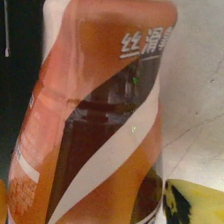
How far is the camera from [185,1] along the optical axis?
80mm

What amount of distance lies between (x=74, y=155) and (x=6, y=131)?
5.8cm

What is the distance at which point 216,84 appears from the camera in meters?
0.089

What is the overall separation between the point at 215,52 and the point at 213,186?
0.180 feet

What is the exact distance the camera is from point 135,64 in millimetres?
66

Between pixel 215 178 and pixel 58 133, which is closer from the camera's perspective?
pixel 58 133

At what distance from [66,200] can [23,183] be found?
15 mm

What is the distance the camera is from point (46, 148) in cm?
7.1

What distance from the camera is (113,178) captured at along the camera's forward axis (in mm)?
74

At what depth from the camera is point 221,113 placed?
0.093 m

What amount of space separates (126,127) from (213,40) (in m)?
0.040

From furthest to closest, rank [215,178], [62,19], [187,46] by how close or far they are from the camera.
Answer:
[215,178], [187,46], [62,19]

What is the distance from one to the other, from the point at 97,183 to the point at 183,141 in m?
0.047

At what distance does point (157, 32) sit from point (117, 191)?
0.044 metres

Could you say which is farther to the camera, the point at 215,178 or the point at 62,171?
the point at 215,178

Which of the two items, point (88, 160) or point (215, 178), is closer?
point (88, 160)

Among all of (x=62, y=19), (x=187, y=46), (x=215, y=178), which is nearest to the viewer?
(x=62, y=19)

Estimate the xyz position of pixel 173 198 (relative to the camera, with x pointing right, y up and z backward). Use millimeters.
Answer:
(19, -27, -87)

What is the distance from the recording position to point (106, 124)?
0.224 ft

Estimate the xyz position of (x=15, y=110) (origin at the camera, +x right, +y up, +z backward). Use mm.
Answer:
(-43, 1, -113)

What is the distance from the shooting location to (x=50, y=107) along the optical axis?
6.7 cm

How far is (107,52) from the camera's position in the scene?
0.062 meters

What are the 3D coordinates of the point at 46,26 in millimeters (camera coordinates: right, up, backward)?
(-17, 22, -66)
